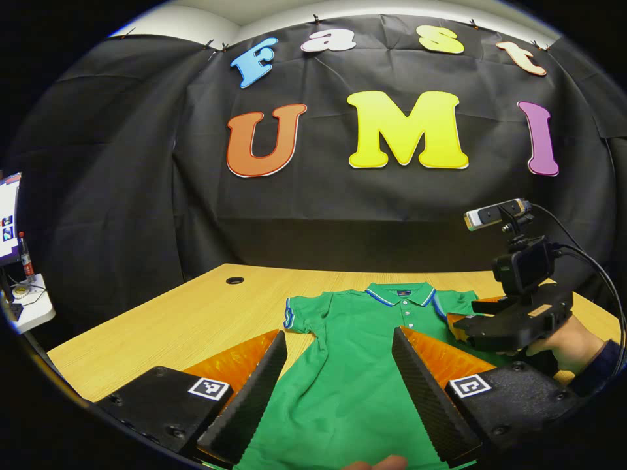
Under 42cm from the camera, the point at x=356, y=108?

nope

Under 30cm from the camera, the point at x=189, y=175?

nope

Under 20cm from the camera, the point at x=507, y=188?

nope

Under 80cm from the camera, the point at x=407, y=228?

yep

